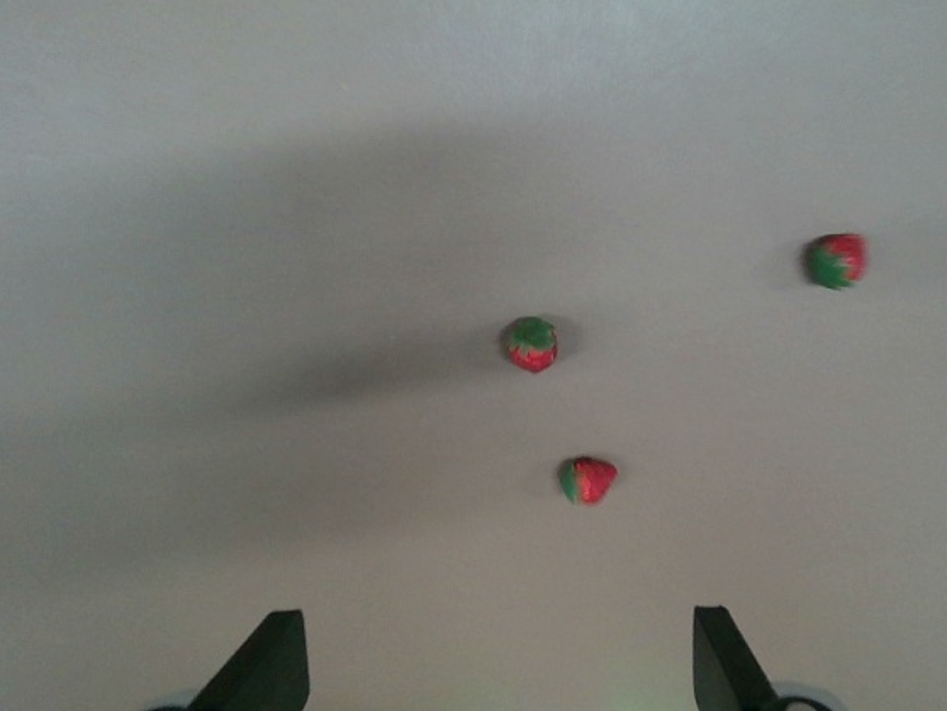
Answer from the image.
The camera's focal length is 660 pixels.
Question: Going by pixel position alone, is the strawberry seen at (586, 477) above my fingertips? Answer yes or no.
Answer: Yes

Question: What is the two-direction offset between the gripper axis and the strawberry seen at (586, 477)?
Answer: 0.042 m right, then 0.040 m down

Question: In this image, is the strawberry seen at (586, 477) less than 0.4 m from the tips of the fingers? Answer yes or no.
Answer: Yes

